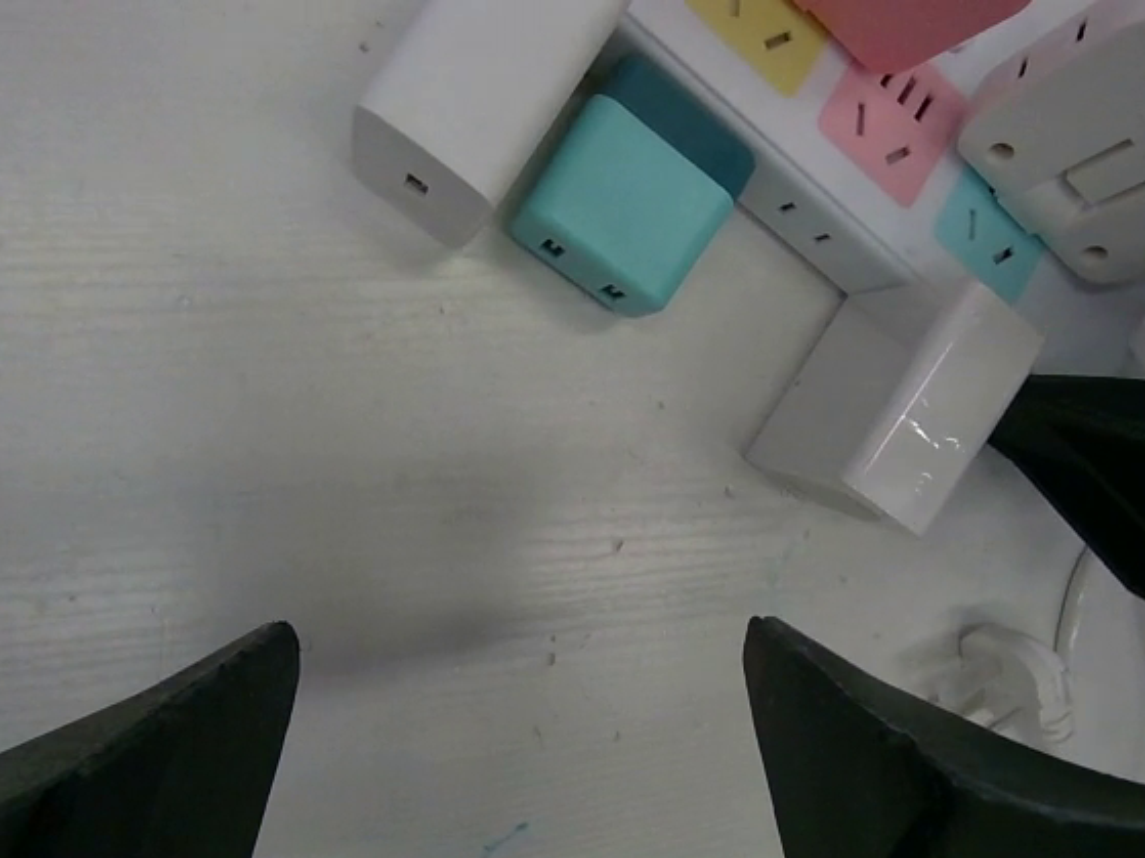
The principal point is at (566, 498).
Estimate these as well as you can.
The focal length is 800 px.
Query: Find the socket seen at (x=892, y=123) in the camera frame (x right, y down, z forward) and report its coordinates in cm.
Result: (8.0, -9.2, 19.5)
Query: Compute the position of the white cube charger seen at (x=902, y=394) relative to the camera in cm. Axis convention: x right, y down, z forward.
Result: (7.6, -2.4, 18.1)
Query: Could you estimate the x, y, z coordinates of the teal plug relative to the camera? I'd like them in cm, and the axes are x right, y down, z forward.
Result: (1.2, -6.5, 18.1)
